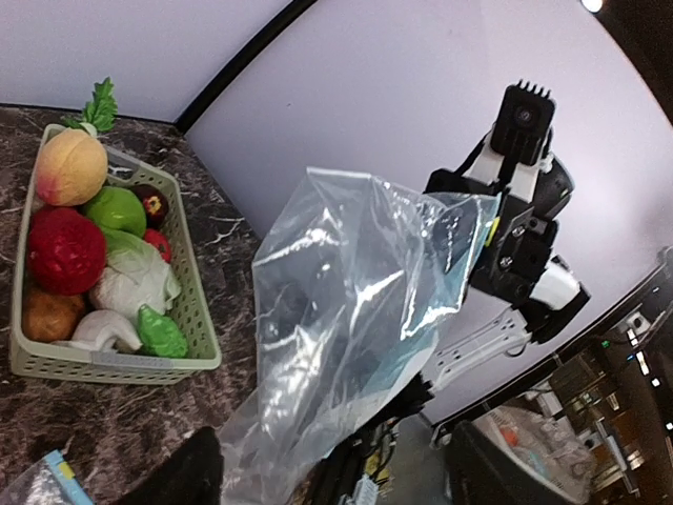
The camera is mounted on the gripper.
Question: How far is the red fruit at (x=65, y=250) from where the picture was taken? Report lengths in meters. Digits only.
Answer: 0.227

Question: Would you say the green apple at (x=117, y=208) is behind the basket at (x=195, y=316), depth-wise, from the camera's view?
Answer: no

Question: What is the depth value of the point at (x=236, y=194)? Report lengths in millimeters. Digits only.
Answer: 845

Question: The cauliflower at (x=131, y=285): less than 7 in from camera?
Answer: no

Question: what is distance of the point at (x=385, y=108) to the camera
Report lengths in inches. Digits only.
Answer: 28.4

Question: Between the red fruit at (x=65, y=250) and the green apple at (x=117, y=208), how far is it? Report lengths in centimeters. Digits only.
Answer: 11.5

